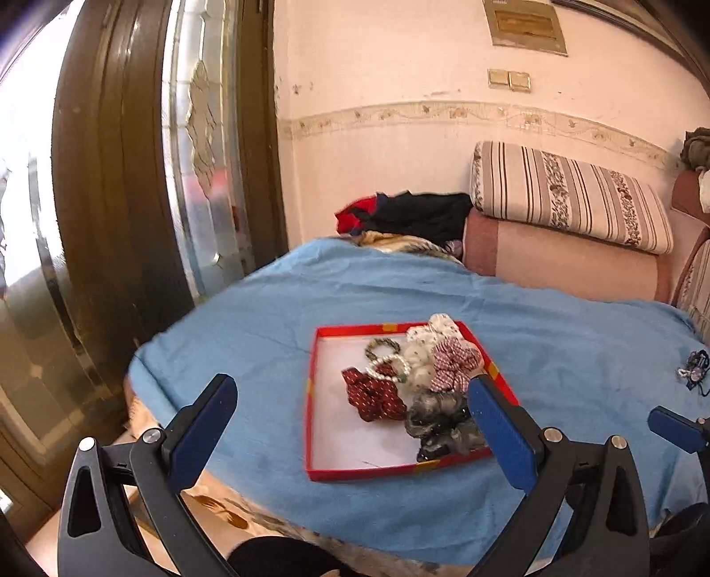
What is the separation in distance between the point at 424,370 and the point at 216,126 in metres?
1.099

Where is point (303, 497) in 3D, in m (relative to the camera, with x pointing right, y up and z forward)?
(-0.052, -0.210, 0.227)

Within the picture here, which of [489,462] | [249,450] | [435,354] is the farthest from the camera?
[435,354]

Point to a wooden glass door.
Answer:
(133, 178)

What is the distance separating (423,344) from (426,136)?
0.890 metres

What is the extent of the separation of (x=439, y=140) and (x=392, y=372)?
935 millimetres

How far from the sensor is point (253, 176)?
1.059 m

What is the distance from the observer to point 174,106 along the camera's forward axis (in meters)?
0.619

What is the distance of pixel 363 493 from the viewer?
228 millimetres

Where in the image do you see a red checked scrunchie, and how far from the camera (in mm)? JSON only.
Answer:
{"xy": [455, 362], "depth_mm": 331}

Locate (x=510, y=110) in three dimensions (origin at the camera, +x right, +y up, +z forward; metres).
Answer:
(0.591, 0.703, 0.713)

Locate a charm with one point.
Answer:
(693, 371)

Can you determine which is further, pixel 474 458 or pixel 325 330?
pixel 325 330

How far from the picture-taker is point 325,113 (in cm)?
104.2

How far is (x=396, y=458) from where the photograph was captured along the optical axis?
26.4cm

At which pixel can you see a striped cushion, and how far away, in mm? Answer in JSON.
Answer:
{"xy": [568, 195], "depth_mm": 563}

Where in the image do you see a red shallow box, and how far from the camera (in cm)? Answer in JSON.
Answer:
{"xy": [311, 400], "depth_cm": 32.8}

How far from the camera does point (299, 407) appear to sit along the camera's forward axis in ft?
1.110

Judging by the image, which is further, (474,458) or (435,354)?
(435,354)

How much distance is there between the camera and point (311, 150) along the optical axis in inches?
45.53

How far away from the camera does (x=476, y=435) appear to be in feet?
0.765

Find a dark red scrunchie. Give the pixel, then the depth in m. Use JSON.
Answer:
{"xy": [373, 395], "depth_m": 0.318}
